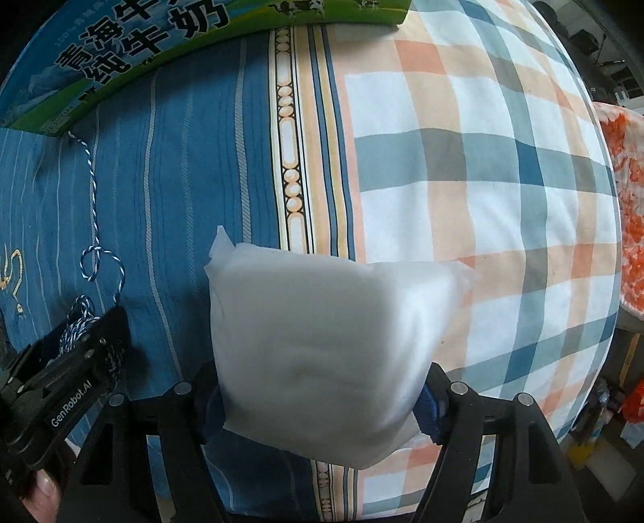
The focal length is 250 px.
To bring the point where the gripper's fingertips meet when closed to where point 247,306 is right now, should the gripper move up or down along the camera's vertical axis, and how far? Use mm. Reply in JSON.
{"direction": "up", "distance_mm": 25}

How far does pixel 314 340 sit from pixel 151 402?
2.53 inches

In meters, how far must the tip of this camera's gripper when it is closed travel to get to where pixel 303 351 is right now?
0.054

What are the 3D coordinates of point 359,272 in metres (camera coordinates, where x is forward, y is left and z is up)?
(0.080, -0.013, 0.000)

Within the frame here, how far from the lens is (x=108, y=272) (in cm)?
13.8

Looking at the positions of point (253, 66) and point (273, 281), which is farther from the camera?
point (253, 66)

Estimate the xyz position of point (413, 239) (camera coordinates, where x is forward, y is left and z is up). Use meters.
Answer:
(0.134, -0.053, 0.019)

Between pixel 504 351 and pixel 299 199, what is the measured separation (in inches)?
6.99

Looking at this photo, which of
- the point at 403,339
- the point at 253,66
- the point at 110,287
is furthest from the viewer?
the point at 110,287

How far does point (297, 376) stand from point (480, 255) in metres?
0.129

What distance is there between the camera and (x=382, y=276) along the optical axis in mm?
78

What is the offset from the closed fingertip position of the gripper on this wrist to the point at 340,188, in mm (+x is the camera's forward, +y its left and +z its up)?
(0, -10, 82)

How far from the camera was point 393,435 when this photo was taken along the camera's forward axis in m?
0.077

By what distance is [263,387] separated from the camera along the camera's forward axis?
0.257ft

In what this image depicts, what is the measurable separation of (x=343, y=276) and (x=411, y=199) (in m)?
0.080

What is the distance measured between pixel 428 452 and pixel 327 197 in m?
0.201

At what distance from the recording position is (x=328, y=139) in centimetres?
12.4

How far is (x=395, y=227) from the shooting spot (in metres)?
0.134

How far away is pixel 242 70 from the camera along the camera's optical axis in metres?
0.115

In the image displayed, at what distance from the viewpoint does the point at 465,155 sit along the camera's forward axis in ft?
0.404

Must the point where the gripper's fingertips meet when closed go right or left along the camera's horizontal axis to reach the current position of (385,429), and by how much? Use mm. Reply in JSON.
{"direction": "right", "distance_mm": 22}

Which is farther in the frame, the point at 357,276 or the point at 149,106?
the point at 149,106

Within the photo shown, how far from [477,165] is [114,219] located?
253 mm

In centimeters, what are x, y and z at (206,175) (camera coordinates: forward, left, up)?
(13.0, 6.8, 5.8)

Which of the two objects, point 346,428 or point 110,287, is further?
point 110,287

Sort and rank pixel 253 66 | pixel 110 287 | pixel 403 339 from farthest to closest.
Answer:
pixel 110 287, pixel 253 66, pixel 403 339

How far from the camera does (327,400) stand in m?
0.075
